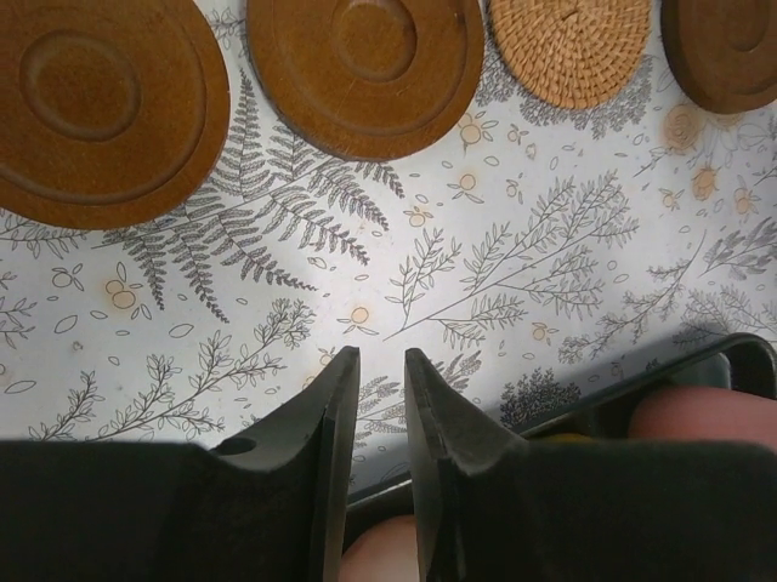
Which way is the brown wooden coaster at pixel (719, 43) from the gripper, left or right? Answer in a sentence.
Aligning the TCP with the brown wooden coaster at pixel (719, 43) requires a shift to the right.

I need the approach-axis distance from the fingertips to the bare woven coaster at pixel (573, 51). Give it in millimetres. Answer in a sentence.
The fingertips would come level with the bare woven coaster at pixel (573, 51) after a forward move of 174 millimetres.

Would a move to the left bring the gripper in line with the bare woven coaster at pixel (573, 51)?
No

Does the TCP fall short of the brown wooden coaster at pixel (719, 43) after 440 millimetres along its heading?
No

